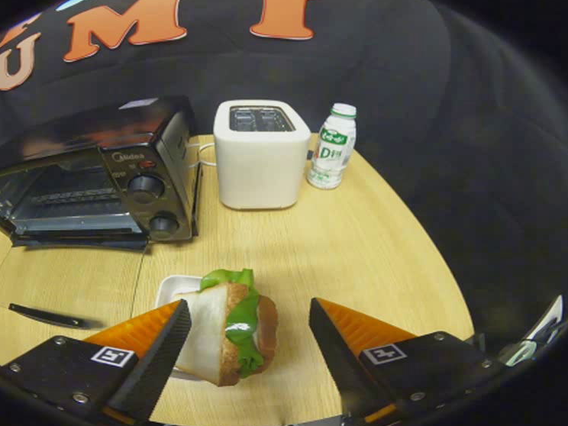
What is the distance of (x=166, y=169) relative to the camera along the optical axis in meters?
0.22

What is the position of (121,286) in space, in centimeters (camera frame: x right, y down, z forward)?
(-21.9, 11.6, 27.6)

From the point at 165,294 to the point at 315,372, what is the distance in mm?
202

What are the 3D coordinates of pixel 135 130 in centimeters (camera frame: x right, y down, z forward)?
(-15.2, -10.1, 21.5)

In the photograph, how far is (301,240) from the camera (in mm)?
367

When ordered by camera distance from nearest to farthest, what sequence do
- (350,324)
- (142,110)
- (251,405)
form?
(350,324)
(251,405)
(142,110)

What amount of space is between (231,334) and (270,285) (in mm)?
184

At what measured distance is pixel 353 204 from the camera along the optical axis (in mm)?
437

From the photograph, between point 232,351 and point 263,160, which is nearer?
point 232,351

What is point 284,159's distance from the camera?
1.047 feet

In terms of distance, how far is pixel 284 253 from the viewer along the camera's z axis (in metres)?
0.35

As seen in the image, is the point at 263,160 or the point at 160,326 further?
the point at 263,160

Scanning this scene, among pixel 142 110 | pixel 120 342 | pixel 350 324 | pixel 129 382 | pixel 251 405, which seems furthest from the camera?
pixel 142 110

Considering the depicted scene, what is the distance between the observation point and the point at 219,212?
1.287 ft

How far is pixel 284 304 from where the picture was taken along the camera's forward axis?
28.8 cm

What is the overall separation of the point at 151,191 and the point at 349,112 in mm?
318

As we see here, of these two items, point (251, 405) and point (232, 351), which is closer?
point (232, 351)

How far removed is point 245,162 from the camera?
0.32 meters

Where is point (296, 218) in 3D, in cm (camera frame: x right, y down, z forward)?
(2.0, 1.0, 39.7)

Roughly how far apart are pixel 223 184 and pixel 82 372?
32.9 centimetres

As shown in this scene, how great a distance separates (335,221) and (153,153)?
0.29 m

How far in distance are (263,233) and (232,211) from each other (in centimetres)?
7.0

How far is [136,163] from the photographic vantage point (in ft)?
0.68
